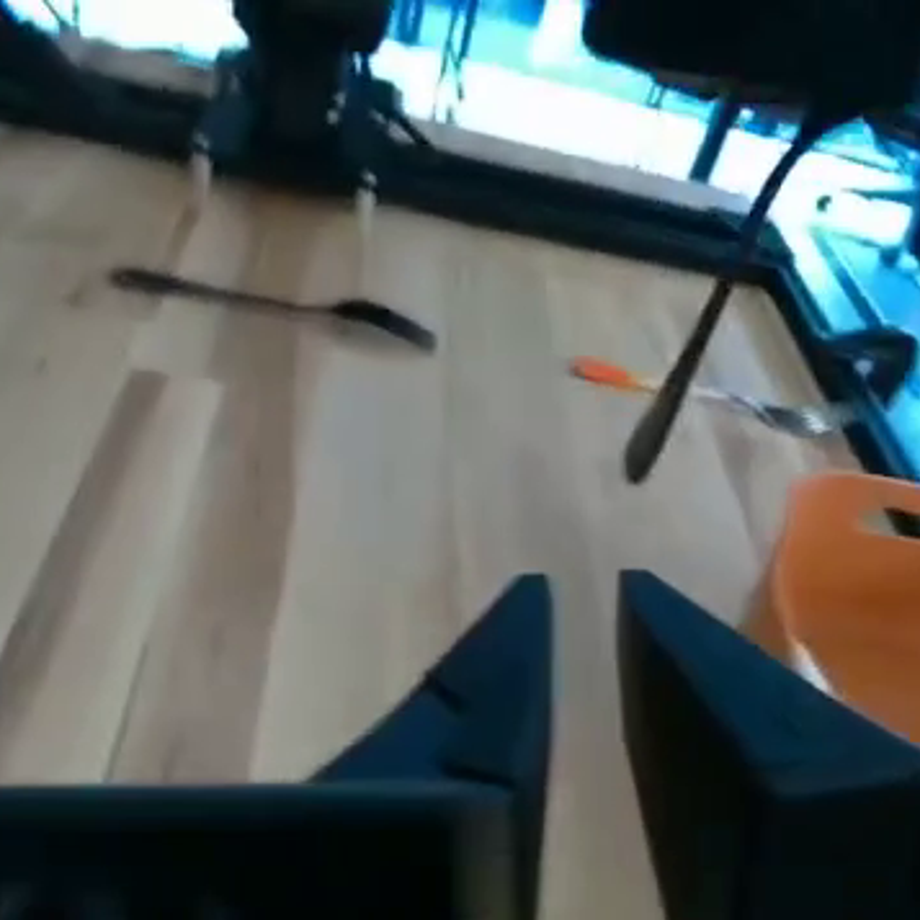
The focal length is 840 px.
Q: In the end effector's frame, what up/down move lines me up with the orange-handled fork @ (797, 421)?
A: 10.2 centimeters down
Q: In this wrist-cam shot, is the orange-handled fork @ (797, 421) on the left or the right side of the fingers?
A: right
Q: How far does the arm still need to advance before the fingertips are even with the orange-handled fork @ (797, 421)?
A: approx. 40.0 centimeters
